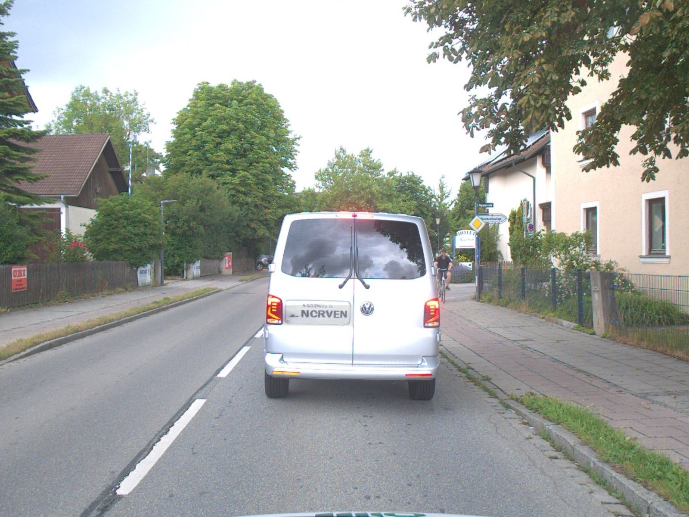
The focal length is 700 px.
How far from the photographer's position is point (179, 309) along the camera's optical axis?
1955cm

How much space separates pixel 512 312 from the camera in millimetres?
17917

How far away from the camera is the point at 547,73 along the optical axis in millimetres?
7213

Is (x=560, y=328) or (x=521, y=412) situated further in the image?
(x=560, y=328)

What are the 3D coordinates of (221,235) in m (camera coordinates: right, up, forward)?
(-8.44, 1.50, 47.69)

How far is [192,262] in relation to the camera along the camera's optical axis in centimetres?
3948

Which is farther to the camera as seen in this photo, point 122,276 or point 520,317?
point 122,276

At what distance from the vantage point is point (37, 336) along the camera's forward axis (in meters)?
11.7

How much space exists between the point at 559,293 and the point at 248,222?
3736cm

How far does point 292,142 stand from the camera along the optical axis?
57099 millimetres

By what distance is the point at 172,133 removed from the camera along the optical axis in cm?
5319

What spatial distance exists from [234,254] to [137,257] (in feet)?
82.3

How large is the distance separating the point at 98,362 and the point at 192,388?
2625mm

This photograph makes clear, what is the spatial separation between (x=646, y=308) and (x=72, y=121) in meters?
43.9

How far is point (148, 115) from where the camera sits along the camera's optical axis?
5252 centimetres

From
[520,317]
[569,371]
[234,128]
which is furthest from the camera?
[234,128]

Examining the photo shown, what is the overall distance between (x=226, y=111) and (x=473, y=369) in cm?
4638

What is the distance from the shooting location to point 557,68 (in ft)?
23.5

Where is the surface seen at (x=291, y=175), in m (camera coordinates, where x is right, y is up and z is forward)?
(-4.43, 6.64, 57.97)

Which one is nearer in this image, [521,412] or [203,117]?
[521,412]

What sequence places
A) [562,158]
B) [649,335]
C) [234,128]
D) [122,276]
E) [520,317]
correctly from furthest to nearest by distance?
[234,128], [122,276], [562,158], [520,317], [649,335]

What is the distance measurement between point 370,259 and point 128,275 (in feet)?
71.2

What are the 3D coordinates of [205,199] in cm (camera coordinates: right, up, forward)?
(-787, 317, 3915)
